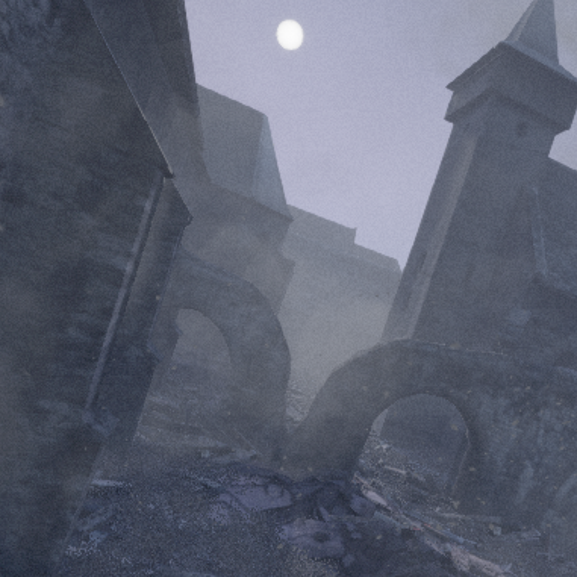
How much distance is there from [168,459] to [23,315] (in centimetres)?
570

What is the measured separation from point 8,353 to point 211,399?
10.6m

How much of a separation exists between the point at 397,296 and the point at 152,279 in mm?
13308

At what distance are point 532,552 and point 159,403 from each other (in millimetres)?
9554

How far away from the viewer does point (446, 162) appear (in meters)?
20.2

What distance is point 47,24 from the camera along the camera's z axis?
472 centimetres

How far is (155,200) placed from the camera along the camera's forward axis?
5580 mm

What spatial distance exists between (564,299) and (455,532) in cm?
907

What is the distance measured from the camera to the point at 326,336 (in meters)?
37.7

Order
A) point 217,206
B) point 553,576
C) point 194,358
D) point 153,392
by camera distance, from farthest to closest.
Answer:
point 217,206, point 194,358, point 153,392, point 553,576

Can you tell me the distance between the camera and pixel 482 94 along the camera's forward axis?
18.1 metres

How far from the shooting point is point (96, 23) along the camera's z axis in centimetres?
525

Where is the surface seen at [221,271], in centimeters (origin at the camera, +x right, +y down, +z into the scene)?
(-158, -41, 1254)

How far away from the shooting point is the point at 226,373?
1886cm

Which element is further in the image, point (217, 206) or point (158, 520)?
point (217, 206)

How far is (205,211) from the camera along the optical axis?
2255 cm

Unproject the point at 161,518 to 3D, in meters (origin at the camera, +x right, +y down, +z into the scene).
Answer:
(-1.95, 3.63, 7.90)

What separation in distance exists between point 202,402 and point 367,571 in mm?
8240

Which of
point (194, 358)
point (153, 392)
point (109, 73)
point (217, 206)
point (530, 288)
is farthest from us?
point (217, 206)

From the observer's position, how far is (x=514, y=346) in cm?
1425

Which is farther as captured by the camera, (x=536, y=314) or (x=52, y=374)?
(x=536, y=314)

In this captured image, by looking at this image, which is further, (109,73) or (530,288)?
(530,288)

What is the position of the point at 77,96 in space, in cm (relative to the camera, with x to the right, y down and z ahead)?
(-196, -183, 503)
